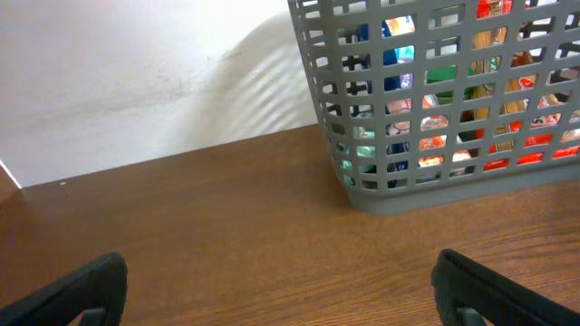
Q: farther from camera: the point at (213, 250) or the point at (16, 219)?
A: The farther one is the point at (16, 219).
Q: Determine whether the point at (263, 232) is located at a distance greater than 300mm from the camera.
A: Yes
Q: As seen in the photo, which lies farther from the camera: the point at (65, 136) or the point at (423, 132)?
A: The point at (65, 136), I'd say.
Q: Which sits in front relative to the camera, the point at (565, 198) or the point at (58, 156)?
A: That's the point at (565, 198).
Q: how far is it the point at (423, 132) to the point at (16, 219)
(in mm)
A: Around 670mm, point to point.
